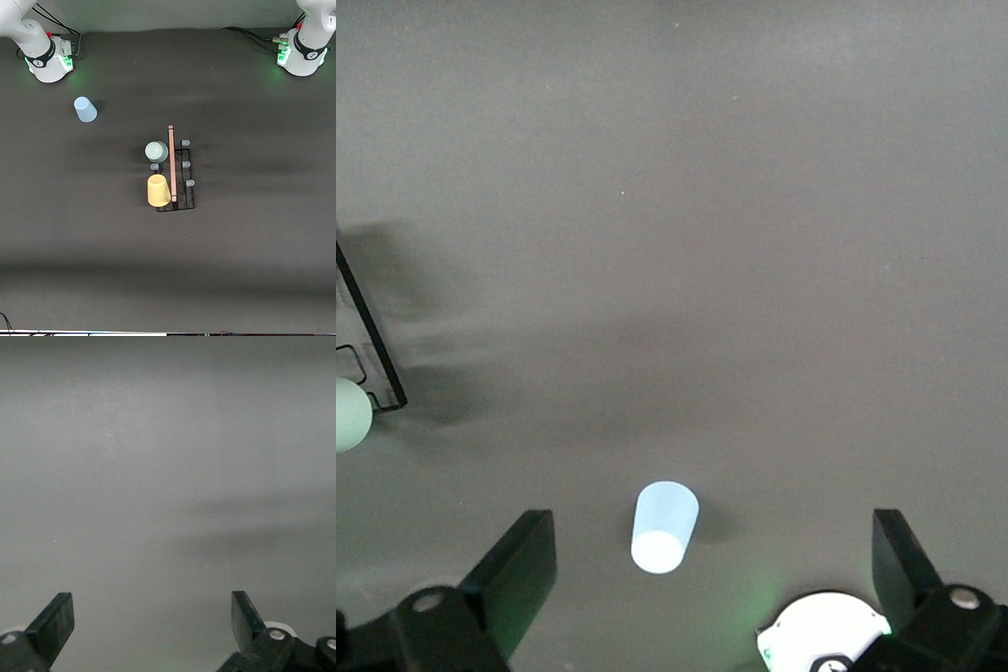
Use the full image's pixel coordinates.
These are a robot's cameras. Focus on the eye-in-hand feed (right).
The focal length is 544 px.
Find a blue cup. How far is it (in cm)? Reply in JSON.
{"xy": [665, 525], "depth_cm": 59.2}
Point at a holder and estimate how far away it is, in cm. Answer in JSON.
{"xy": [345, 322], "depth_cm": 59.3}
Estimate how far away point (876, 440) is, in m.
0.638
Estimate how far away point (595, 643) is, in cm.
75.4
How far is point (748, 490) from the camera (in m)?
0.664
